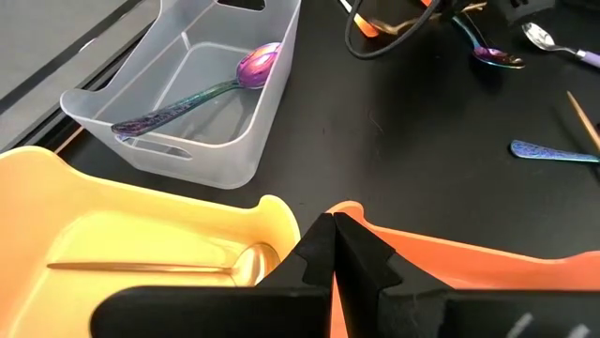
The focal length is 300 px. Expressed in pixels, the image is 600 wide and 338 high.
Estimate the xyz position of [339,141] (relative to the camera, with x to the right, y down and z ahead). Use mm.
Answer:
(37, -31, 305)

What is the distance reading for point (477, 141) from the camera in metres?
0.314

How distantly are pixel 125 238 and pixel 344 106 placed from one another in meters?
0.240

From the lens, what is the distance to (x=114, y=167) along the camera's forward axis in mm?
277

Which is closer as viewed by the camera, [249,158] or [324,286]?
[324,286]

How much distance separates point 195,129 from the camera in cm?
30.1

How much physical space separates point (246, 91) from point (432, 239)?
0.768ft

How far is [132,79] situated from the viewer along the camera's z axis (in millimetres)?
271

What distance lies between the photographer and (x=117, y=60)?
31.8 cm

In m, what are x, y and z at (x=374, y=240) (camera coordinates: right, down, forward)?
(0.019, 0.018, 0.081)

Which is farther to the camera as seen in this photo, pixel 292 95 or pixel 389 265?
pixel 292 95

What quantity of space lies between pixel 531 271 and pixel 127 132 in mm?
295

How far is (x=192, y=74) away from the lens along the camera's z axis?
1.099ft

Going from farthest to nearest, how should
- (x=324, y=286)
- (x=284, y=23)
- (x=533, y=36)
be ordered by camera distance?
1. (x=533, y=36)
2. (x=284, y=23)
3. (x=324, y=286)

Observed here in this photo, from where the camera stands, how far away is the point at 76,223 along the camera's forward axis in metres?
0.239

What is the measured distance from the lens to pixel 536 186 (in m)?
0.291

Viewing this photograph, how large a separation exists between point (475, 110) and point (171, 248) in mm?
336
